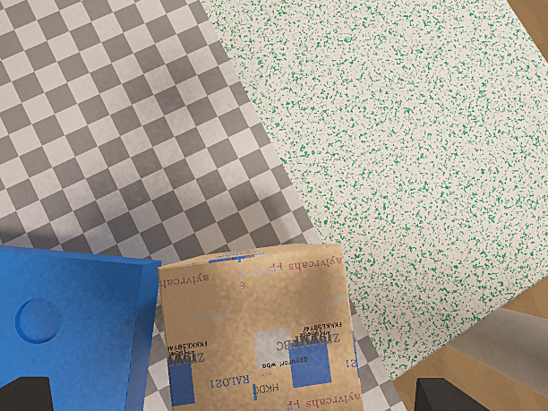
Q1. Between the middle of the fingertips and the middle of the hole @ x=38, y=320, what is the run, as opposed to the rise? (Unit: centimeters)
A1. 13.5

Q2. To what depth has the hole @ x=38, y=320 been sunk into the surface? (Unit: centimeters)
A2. 0.7

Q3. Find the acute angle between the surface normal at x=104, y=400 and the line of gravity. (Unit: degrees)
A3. 0

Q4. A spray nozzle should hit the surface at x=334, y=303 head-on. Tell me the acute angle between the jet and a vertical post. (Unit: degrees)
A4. 0

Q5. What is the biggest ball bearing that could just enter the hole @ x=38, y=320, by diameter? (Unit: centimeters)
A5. 2.9

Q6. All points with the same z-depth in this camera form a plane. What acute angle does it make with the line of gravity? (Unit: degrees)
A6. 84

